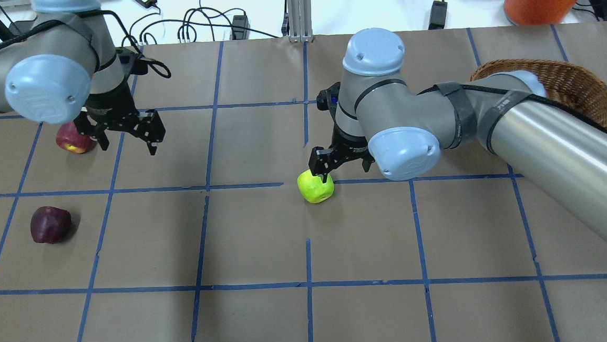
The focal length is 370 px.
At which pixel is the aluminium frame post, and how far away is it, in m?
(300, 30), 1.035 m
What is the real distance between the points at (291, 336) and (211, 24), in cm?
99.1
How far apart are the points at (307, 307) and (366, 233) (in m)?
0.208
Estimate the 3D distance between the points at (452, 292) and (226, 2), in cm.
116.0
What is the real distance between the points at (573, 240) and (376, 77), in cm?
64.8
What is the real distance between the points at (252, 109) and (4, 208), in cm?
65.8
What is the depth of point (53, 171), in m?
0.940
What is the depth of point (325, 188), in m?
0.806
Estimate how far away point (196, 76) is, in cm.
104.3
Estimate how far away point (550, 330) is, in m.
0.724
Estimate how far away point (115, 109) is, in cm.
58.7
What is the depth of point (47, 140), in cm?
97.8
